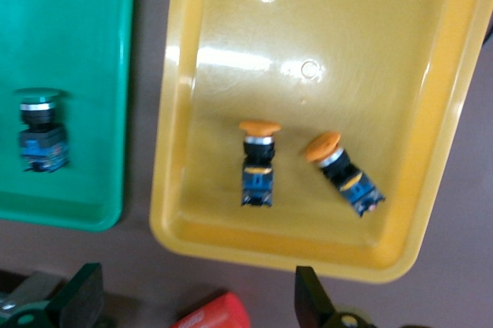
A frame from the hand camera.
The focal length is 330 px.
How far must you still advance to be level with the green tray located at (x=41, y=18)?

The along-axis distance from the fingertips to the green tray located at (x=41, y=18) works out to 6.8 in.

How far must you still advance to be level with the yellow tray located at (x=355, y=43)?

The along-axis distance from the fingertips to the yellow tray located at (x=355, y=43) works out to 6.1 in.

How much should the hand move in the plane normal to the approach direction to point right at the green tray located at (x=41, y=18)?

The sideways and vertical offset from the gripper's axis to the green tray located at (x=41, y=18) is 6.5 in to the left and 6.8 in up.

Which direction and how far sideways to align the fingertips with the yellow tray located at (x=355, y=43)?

The lateral offset of the yellow tray located at (x=355, y=43) from the gripper fingertips is 5.3 in to the right.

